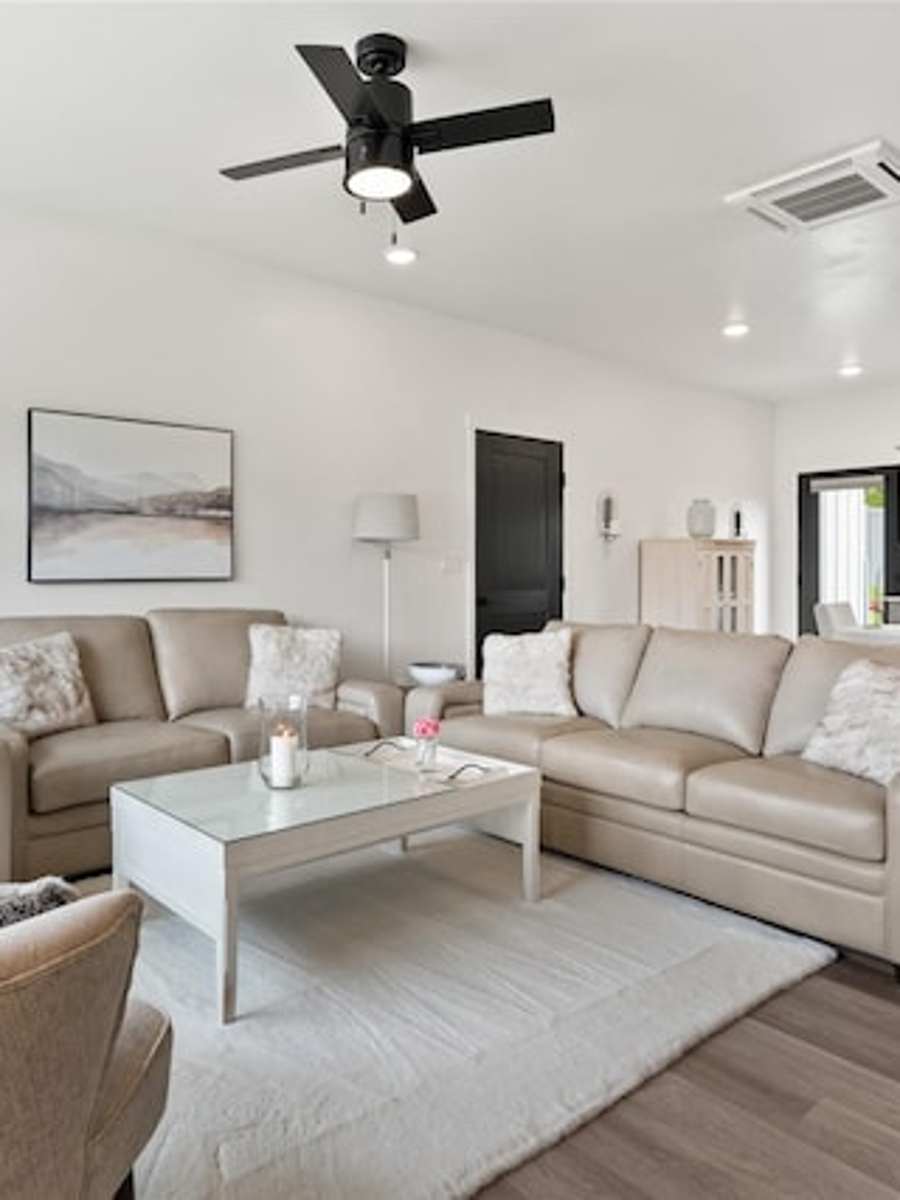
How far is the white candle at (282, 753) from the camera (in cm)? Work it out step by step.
Endpoints: (284, 727), (282, 789)
Real size ≈ 19.8 cm
Size in the image = √((284 - 282)² + (789 - 727)²) = 62 px
Focal length ≈ 850 px
Distance from the camera = focal length × real size / size in the image = 850 × 19.8 / 62 = 271.5 cm
